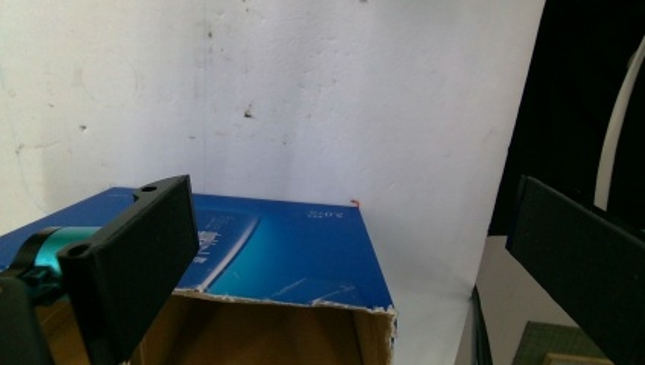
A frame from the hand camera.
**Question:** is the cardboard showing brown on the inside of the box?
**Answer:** Yes, it's brown inside.

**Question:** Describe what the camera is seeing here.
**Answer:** Two black gripper fingers reach in from the sides in front of an open blue cardboard box with a torn edge, set against a scuffed white panel, with a dark area on the right.

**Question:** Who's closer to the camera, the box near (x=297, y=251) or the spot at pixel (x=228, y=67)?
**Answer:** The box near (x=297, y=251).

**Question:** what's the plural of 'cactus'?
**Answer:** Cacti or cactuses.

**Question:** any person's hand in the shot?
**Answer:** No, no hand visible.

